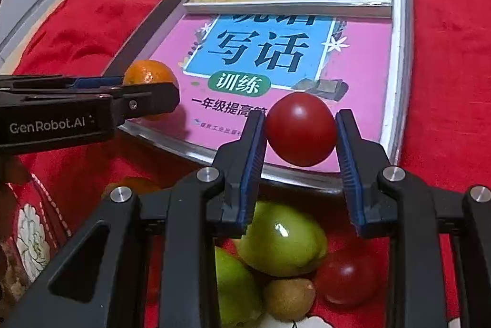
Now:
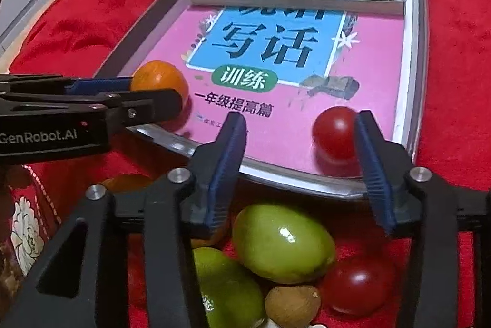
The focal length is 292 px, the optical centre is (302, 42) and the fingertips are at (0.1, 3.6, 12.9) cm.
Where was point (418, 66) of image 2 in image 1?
[404, 68]
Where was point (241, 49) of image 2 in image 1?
[235, 56]
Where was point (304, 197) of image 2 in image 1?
[296, 193]
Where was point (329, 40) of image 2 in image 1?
[319, 45]
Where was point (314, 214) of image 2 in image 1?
[306, 209]
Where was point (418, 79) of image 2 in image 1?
[404, 80]
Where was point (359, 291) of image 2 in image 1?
[350, 282]
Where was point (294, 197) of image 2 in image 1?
[286, 193]
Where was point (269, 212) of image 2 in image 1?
[263, 209]
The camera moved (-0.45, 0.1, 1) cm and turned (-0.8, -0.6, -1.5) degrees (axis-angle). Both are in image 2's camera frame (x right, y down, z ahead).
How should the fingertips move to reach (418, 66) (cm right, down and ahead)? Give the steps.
Match in image 1: (404, 68)
Lens distortion: too large to triangulate
Depth by eye ≈ 16.2 cm
Right of the camera ≈ 6.8 cm
Down from the camera ≈ 1.4 cm
Offset = (right, down, depth) - fingertips = (6.8, 1.4, 16.2) - (0.1, 3.6, 12.9) = (6.7, -2.2, 3.3) cm
Between the fingers? no
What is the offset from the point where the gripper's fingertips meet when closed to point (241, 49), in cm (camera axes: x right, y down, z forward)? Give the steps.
Match in image 1: (235, 56)
Lens distortion: small
Without the rotation = (235, 56) rotated by (0.8, 0.6, 1.5) degrees = (238, 50)
Disparity in x = 238 - 241 = -3 px, too small to triangulate
Depth by eye ≈ 22.3 cm
Right of the camera = (x - centre x) · depth / focal length = (241 - 302) · 22.3 / 292 = -4.7 cm
Down from the camera = (y - centre y) · depth / focal length = (49 - 42) · 22.3 / 292 = 0.5 cm
Offset = (right, down, depth) - fingertips = (-4.7, 0.5, 22.3) - (0.1, 3.6, 12.9) = (-4.8, -3.1, 9.4) cm
Between the fingers? no
